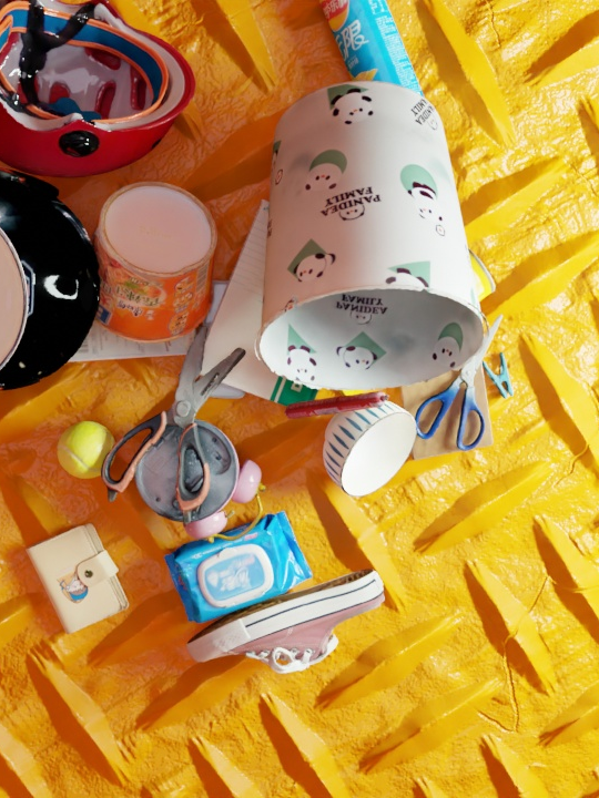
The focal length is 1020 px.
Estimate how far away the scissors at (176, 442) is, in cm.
112.9
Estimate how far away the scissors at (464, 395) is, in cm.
118.6
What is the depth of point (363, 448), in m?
1.136
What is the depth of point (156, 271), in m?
1.024
